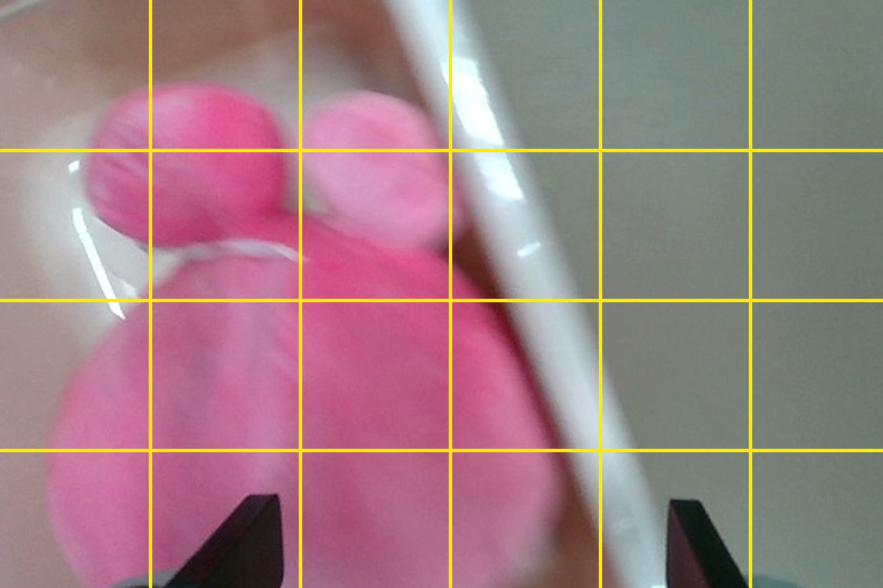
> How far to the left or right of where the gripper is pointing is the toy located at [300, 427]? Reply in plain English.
Should be 0.059 meters left.
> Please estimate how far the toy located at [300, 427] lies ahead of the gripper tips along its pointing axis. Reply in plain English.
About 0.042 meters, forward only.
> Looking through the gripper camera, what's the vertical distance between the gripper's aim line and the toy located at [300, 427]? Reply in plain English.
That's 0.008 meters up, gripper frame.
